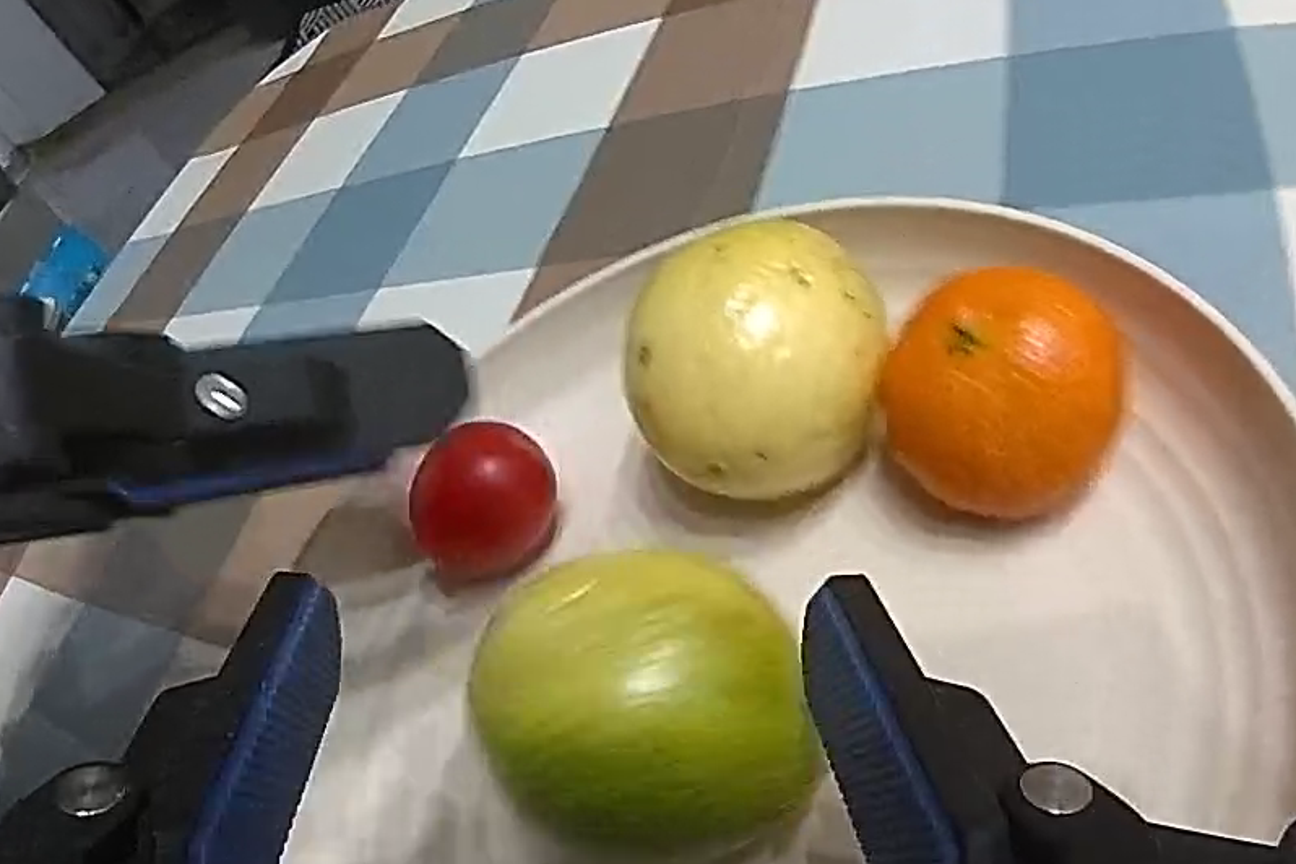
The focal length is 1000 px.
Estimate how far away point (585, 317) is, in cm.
23.2
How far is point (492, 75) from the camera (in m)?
0.413
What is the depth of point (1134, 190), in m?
0.203
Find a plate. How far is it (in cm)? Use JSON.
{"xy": [1288, 642], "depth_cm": 11.5}
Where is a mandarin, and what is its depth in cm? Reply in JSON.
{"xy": [1004, 388], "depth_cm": 14.9}
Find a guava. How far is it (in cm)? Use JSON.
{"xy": [752, 356], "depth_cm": 16.7}
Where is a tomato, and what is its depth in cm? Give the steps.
Location: (484, 499)
Endpoints: (478, 421), (488, 581)
Span in the image = sqrt((488 - 478)**2 + (581 - 421)**2) = 160 px
True span ~ 3.4 cm
Depth = focal length * true span / span in the image = 1000 * 3.4 / 160 = 21.2 cm
